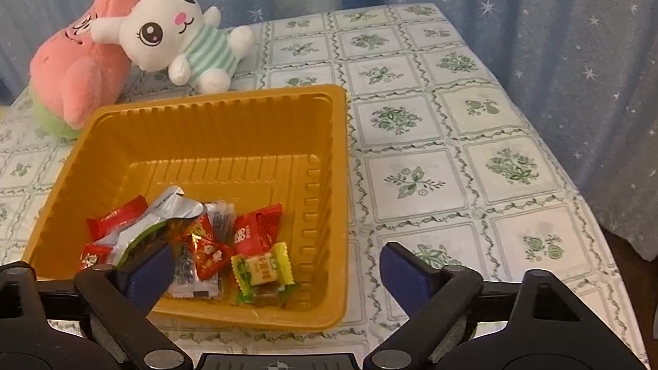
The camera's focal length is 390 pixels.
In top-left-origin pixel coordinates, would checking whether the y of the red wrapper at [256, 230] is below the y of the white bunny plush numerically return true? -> No
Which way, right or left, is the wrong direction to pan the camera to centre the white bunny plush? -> Right
